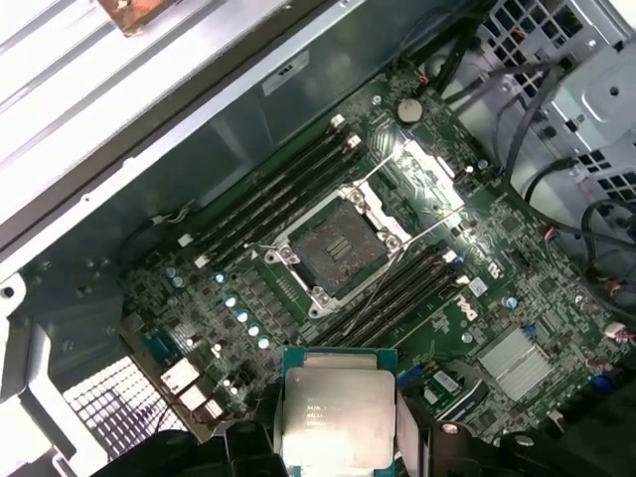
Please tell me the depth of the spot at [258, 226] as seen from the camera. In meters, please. About 0.312 meters.
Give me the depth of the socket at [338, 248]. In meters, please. About 0.312 meters.
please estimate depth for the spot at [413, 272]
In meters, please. About 0.311 meters.
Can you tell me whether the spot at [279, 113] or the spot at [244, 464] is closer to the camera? The spot at [244, 464].
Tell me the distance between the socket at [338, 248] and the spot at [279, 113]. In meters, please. About 0.114 meters.
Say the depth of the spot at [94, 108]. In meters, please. About 0.333 meters.
